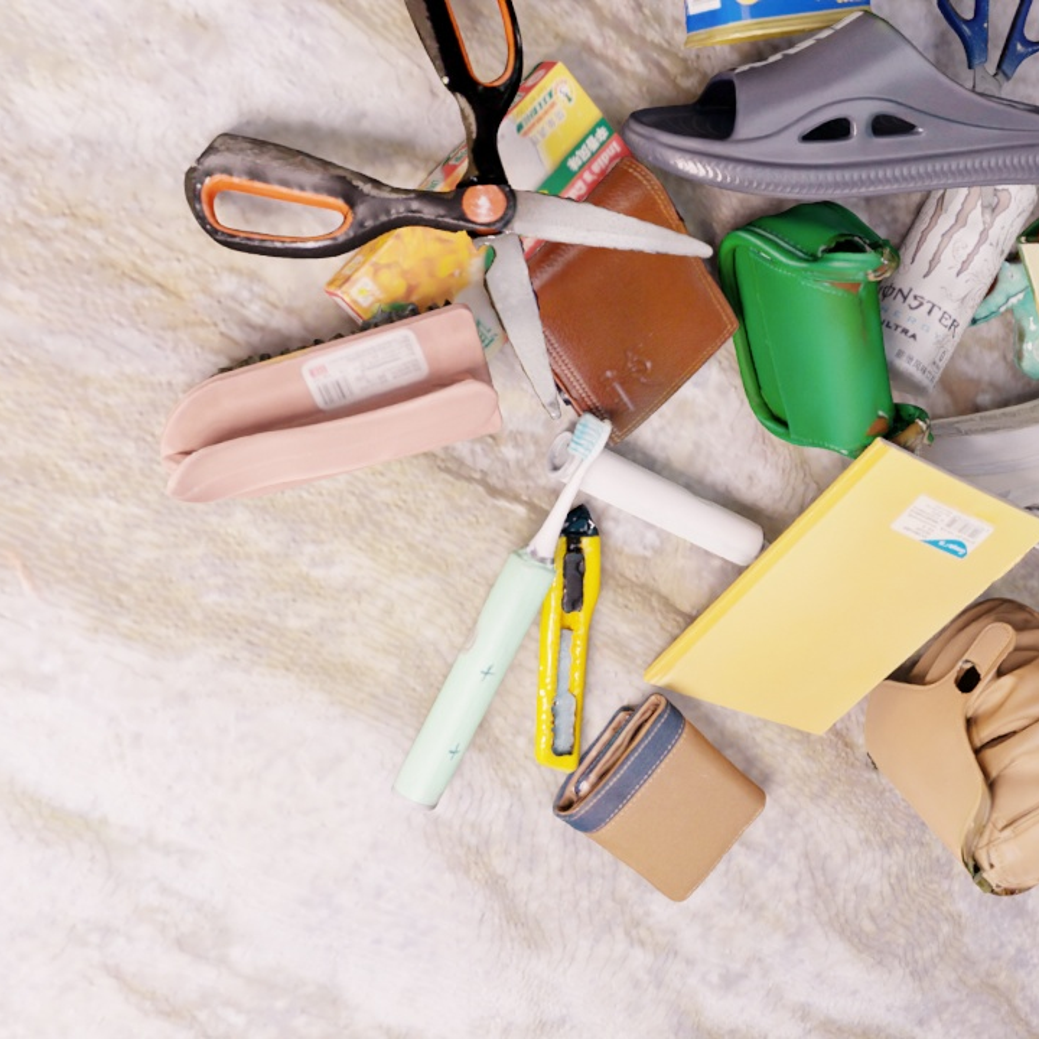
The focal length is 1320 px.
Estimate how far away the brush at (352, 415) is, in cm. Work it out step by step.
Edges: (162, 454), (488, 365)
Actual size parallel to the image plane ≈ 14.8 cm
Size in the image = √((488 − 162)² + (454 − 365)²) = 338 px
Distance = focal length × actual size / size in the image = 1320 × 14.8 / 338 = 57.8 cm
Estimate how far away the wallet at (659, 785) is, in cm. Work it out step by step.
Edges: (595, 738), (729, 850)
Actual size parallel to the image plane ≈ 10.2 cm
Size in the image = √((729 − 595)² + (850 − 738)²) = 175 px
Distance = focal length × actual size / size in the image = 1320 × 10.2 / 175 = 76.9 cm
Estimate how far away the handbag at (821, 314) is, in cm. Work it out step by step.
Edges: (800, 203), (847, 456)
Actual size parallel to the image plane ≈ 13.7 cm
Size in the image = √((847 − 800)² + (456 − 203)²) = 257 px
Distance = focal length × actual size / size in the image = 1320 × 13.7 / 257 = 70.4 cm
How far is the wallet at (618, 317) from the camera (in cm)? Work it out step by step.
Edges: (708, 260), (567, 401)
Actual size parallel to the image plane ≈ 10.1 cm
Size in the image = √((708 − 567)² + (401 − 260)²) = 199 px
Distance = focal length × actual size / size in the image = 1320 × 10.1 / 199 = 67.0 cm
